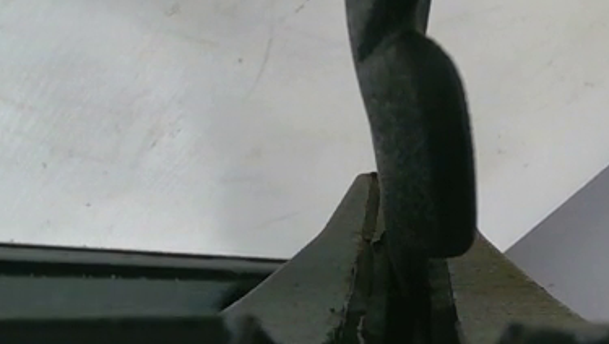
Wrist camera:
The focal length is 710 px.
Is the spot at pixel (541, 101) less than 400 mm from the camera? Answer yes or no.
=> No
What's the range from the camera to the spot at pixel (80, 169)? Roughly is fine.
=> 420 mm
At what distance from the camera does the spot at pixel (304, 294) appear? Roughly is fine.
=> 84 mm
